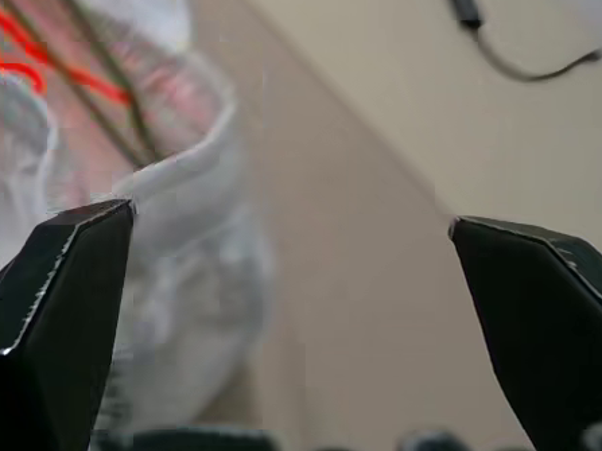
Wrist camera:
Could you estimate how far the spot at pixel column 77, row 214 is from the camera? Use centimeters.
approx. 8.4 cm
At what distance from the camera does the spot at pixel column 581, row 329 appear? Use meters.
approx. 0.071 m
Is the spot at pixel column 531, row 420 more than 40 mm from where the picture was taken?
yes
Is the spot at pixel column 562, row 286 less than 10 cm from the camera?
yes
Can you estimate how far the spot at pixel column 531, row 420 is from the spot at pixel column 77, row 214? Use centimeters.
approx. 7.6 cm
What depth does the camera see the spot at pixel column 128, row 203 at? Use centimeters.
approx. 10.0 cm
